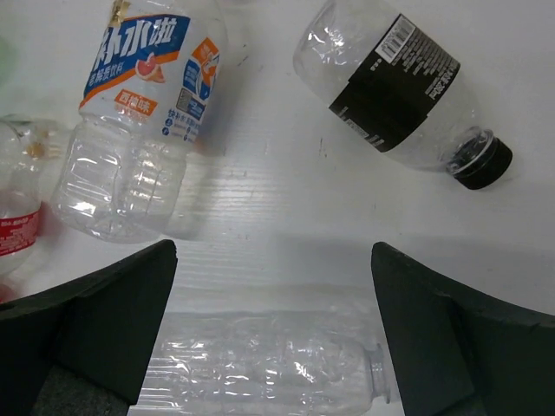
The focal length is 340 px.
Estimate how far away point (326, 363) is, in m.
0.234
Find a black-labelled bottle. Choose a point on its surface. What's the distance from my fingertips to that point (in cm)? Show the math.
Where the fingertips would meet: pixel (271, 249), depth ≈ 14.9 cm
Black-labelled bottle: pixel (382, 75), depth ≈ 16.8 cm
Ahead = object depth - fingertip depth = 16.8 - 14.9 = 1.9 cm
Right of the fingertips ≈ 5.4 cm
Down from the fingertips ≈ -8.3 cm
Straight-line distance = √(ahead² + right² + down²) = √(1.9² + 5.4² + (-8.3)²) = 10.1 cm
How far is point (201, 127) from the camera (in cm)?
25.1
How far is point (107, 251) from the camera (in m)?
0.264
